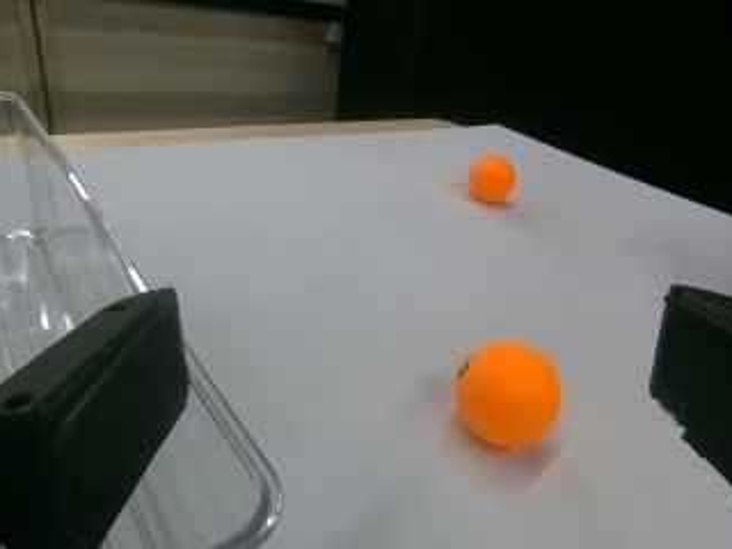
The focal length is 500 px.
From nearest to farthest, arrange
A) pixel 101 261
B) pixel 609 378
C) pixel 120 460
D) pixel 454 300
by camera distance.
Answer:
1. pixel 120 460
2. pixel 101 261
3. pixel 609 378
4. pixel 454 300

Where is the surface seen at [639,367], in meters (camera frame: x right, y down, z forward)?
(0.145, 0.049, 0.261)

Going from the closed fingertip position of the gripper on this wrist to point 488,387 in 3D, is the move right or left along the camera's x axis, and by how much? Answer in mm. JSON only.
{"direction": "right", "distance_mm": 34}

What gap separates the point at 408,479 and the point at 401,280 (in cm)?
13.6

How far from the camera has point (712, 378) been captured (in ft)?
0.232

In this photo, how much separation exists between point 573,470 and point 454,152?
0.402 meters

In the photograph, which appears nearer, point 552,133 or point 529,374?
point 529,374

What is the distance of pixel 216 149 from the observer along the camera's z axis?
414 mm

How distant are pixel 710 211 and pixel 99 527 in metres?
0.626

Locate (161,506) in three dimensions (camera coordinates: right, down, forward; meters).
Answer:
(-0.063, 0.071, 0.151)

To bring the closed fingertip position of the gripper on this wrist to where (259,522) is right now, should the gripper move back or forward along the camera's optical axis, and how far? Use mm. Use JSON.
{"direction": "back", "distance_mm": 37}

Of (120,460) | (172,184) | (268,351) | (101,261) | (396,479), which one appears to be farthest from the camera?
(172,184)

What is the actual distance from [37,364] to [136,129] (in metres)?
1.558

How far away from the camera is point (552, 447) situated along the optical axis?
7.94 inches

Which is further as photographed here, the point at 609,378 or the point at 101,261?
the point at 609,378

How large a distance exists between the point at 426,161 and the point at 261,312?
12.00 inches

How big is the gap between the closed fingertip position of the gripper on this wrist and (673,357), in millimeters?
53

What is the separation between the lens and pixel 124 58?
1.320 m

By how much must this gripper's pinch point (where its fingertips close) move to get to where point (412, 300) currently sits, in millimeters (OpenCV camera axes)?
(16, 7, 165)

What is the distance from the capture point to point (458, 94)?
1231mm

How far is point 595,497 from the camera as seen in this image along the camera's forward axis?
0.604ft

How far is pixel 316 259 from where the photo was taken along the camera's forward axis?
0.973ft

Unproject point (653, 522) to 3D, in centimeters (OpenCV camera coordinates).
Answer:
(10.5, 9.1, 17.9)

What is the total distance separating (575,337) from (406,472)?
14.3 centimetres

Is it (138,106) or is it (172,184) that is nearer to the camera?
(172,184)

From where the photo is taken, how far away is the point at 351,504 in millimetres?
164

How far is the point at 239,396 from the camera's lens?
0.641ft
